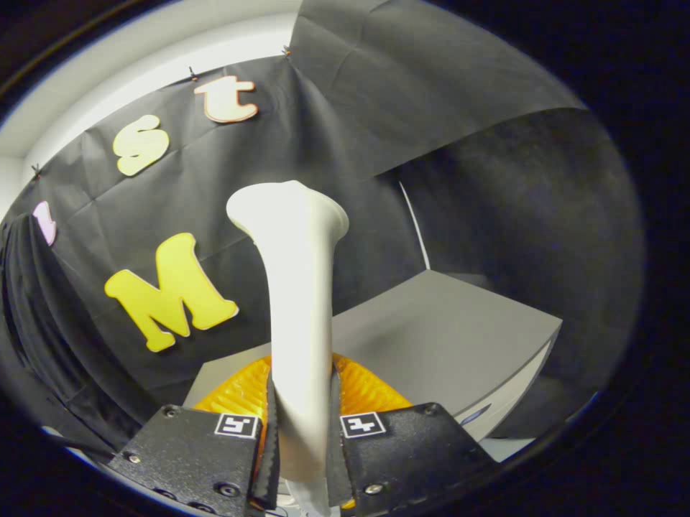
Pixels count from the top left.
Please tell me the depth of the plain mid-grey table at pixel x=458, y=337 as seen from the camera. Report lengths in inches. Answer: 10.3 in.
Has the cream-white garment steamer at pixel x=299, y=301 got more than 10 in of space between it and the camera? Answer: Nope.
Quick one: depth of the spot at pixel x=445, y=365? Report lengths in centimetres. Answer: 22.1 cm.
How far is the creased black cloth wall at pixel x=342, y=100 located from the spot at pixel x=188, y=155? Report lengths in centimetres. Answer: 47.8 cm.
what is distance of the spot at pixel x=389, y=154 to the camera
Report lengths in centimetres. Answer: 50.4 cm.
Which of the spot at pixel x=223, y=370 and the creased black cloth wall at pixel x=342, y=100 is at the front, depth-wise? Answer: The spot at pixel x=223, y=370.
